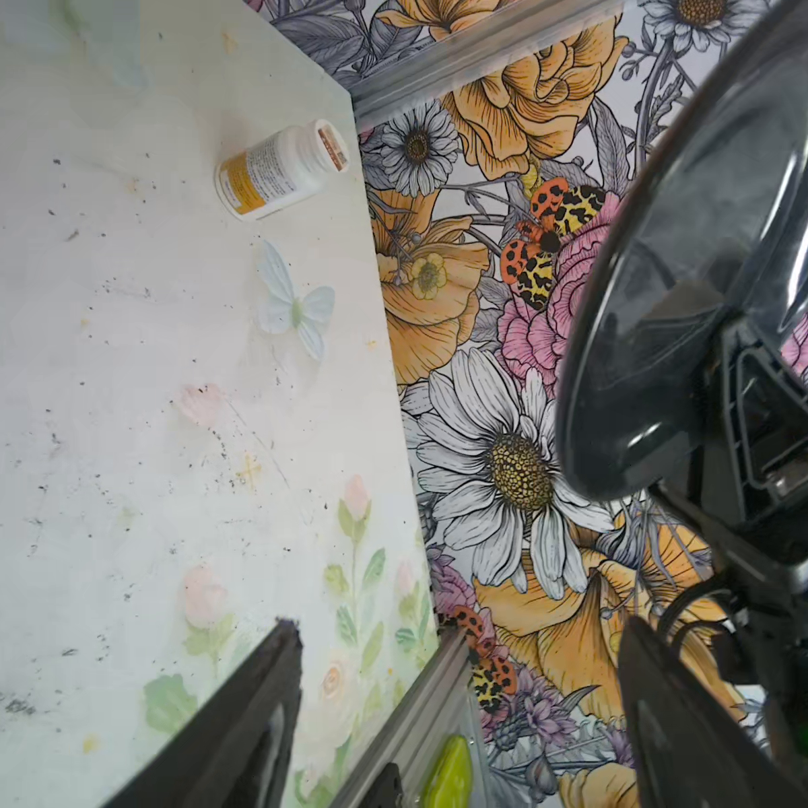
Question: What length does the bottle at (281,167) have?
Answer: Best guess, 114 mm.

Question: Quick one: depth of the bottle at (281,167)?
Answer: I'd estimate 355 mm.

